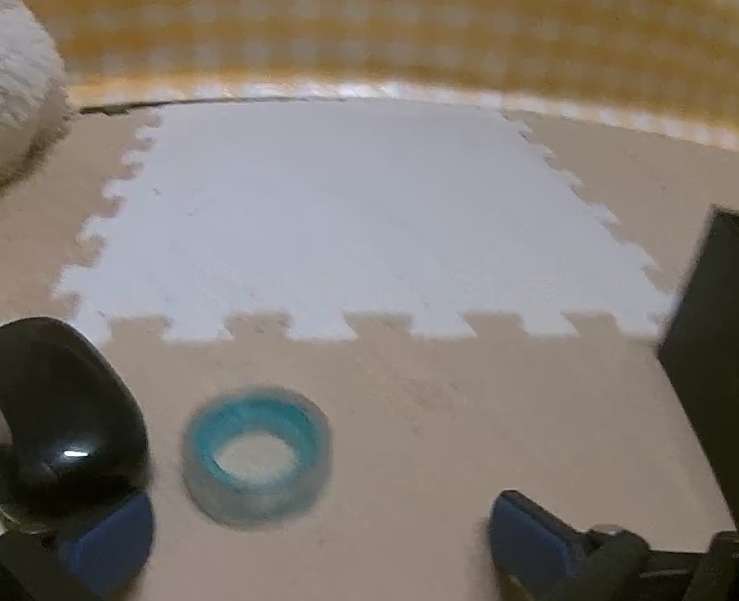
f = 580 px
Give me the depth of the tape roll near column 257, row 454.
Somewhere near 16.6 centimetres.
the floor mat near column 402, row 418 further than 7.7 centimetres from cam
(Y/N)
Y.
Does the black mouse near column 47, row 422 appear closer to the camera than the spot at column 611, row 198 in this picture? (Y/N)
Y.
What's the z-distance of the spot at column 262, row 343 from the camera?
20.8 centimetres or so.
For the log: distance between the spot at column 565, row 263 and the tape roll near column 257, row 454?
I'd say 18.2 centimetres.
